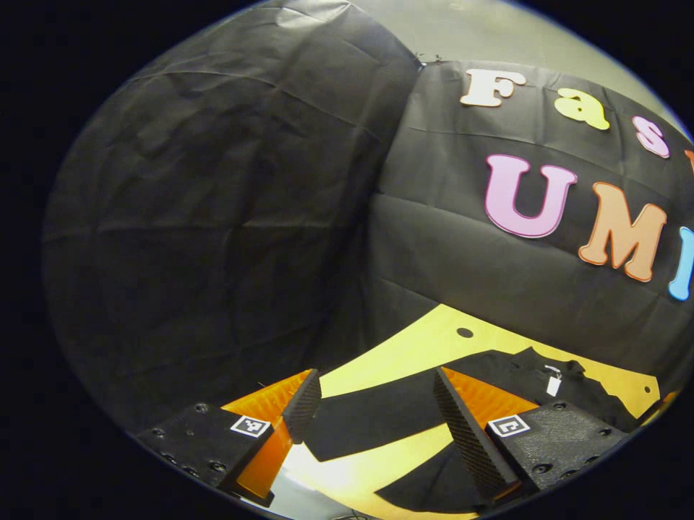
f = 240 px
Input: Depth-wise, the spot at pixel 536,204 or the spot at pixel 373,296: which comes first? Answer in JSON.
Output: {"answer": "spot at pixel 536,204"}
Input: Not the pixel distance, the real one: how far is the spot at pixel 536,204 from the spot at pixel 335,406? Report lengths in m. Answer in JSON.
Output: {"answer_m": 0.802}
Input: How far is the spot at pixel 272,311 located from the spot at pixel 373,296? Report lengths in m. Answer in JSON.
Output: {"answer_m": 0.453}
